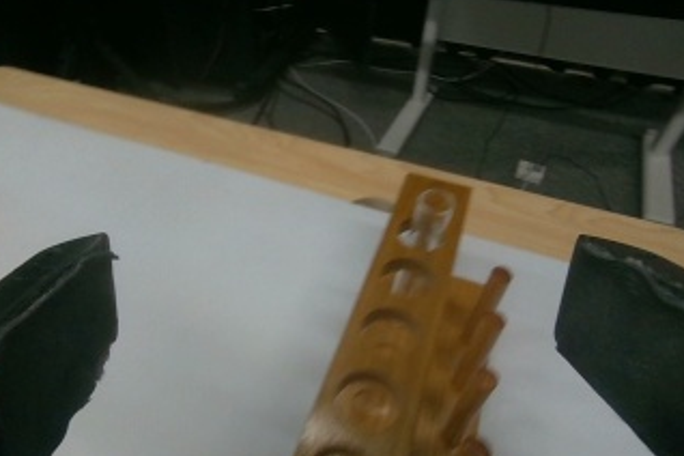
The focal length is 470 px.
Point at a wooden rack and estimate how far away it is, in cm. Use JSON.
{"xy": [392, 334], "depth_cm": 18.4}
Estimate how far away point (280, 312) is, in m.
0.294
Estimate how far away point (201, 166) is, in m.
0.407
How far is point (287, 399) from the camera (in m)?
0.253
